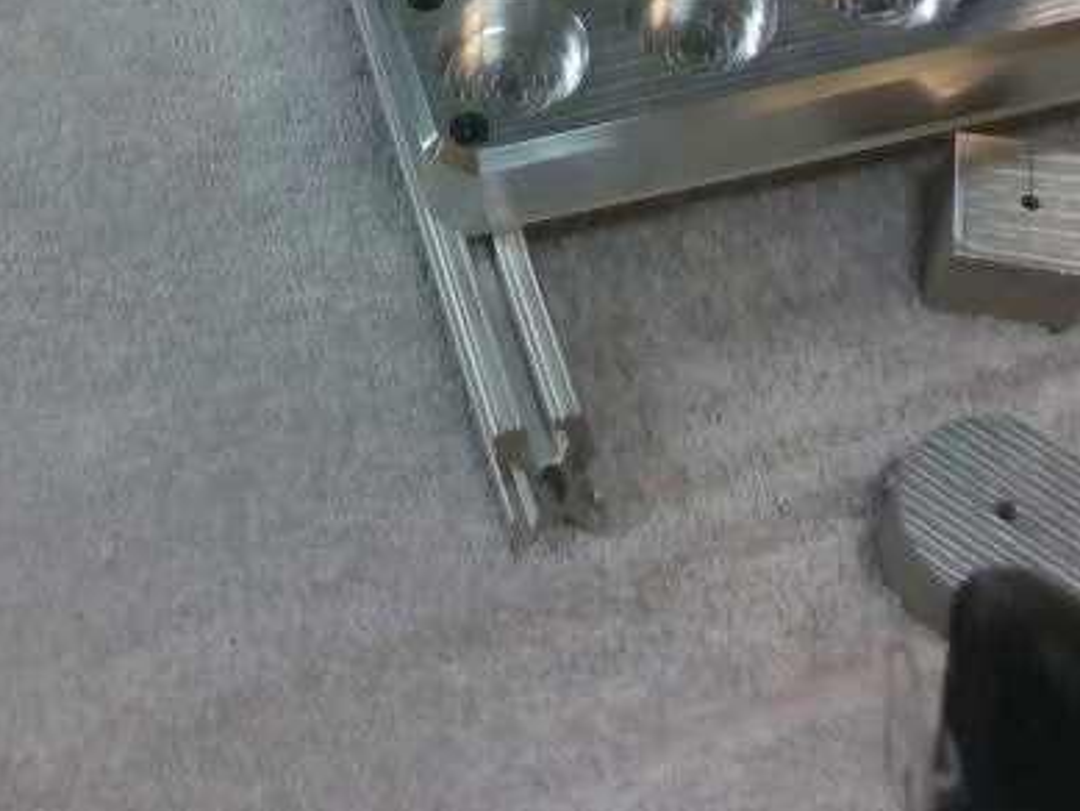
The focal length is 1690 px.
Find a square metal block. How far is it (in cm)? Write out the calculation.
Position in the image: (1023, 248)
Edge pixels: (1007, 318), (1036, 149)
Apparent size = √((1036 − 1007)² + (318 − 149)²) = 171 px
Physical size ≈ 4.6 cm
Depth = focal length × physical size / apparent size = 1690 × 4.6 / 171 = 45.5 cm
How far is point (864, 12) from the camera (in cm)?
44.8
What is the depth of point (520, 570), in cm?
42.8
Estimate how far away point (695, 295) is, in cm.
46.8
